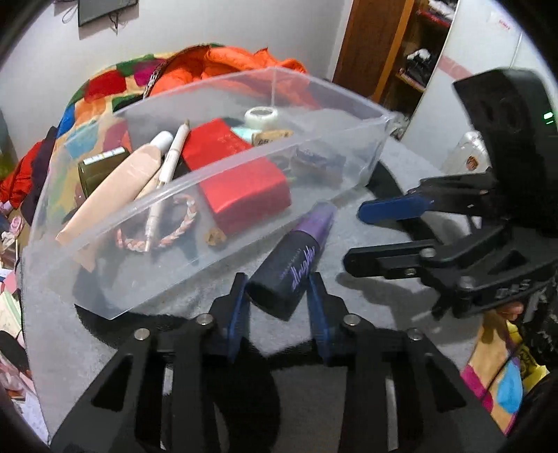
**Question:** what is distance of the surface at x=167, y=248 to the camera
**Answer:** 0.094 m or so.

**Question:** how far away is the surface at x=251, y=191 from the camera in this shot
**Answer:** The depth is 0.105 m.

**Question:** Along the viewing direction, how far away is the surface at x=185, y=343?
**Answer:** Roughly 0.061 m.

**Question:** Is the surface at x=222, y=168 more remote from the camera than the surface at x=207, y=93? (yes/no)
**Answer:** No.

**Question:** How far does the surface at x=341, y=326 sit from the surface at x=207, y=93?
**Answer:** Roughly 0.231 m.

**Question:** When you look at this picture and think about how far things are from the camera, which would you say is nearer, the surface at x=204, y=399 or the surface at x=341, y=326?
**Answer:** The surface at x=204, y=399.

